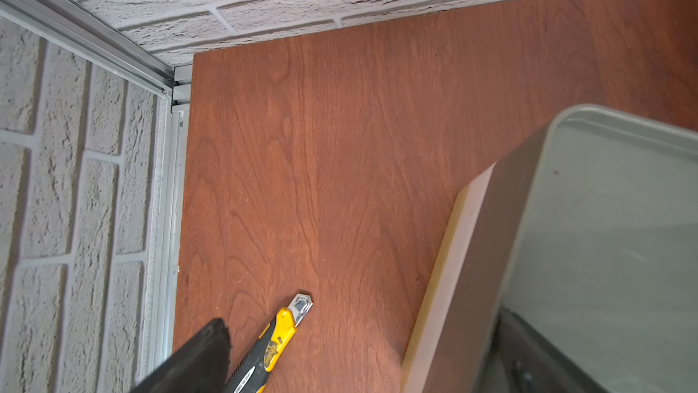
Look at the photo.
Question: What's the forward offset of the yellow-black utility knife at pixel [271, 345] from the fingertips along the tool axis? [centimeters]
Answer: ~12.6 centimeters

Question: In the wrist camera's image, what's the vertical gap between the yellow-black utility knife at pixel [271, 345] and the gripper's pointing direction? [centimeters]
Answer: Down by 21.0 centimeters

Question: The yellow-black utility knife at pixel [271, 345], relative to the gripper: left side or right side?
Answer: Left

